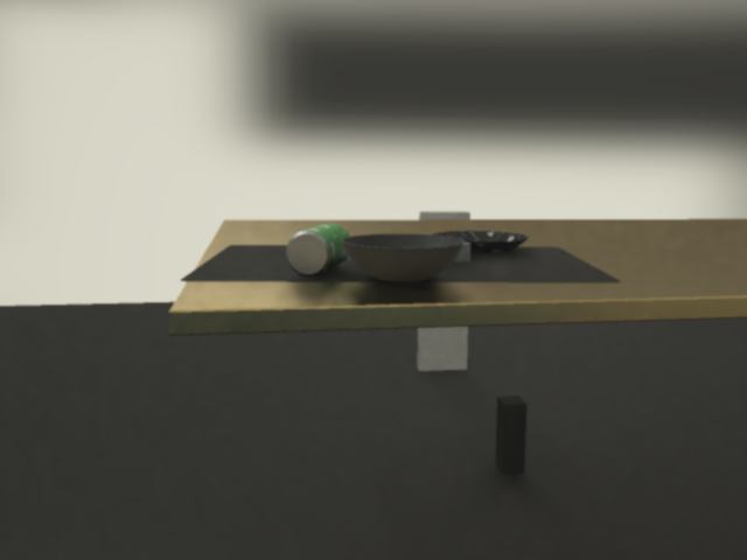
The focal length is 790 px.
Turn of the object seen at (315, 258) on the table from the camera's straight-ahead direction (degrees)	14
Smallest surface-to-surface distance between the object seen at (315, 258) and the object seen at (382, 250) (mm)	14
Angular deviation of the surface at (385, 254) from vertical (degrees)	26
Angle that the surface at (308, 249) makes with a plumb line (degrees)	0
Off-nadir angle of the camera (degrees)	80
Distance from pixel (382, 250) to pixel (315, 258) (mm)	122
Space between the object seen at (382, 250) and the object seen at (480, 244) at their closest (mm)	196
